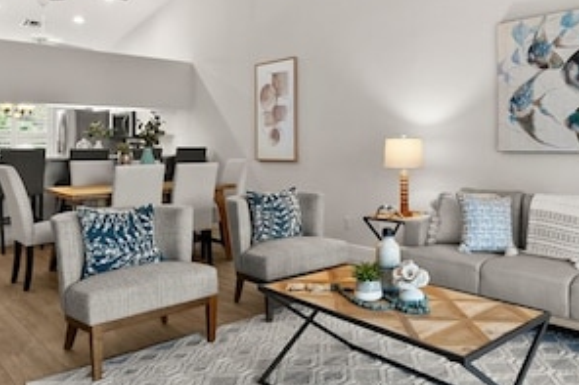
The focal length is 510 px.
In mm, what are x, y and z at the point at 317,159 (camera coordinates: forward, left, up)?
(5592, -357, 379)

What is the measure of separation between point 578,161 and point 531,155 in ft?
1.18

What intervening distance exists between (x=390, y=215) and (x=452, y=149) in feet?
2.66

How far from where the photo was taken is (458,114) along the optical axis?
13.7 feet

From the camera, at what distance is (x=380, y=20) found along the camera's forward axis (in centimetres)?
473

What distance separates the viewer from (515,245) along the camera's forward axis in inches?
135

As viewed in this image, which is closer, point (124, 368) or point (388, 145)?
point (124, 368)

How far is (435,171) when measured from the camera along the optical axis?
173 inches

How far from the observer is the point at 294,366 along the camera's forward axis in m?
2.90

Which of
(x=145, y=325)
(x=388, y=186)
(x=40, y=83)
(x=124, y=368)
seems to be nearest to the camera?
(x=124, y=368)

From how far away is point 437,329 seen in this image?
204cm

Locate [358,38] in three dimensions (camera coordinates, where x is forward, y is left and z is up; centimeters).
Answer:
(497, -72, 155)

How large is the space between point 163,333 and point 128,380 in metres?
0.67

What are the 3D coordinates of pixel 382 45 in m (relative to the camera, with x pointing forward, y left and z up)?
(4.74, -0.92, 1.42)

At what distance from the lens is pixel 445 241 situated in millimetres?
3710

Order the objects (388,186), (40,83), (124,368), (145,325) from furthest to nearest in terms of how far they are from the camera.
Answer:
(40,83) > (388,186) > (145,325) > (124,368)

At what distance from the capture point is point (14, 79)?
21.7ft

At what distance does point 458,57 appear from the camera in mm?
4104

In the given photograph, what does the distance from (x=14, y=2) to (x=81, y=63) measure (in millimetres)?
2451

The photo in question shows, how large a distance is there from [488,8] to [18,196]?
407cm

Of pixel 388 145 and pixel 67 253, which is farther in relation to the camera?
pixel 388 145

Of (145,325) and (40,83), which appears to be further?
(40,83)

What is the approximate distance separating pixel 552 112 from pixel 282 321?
2425 millimetres
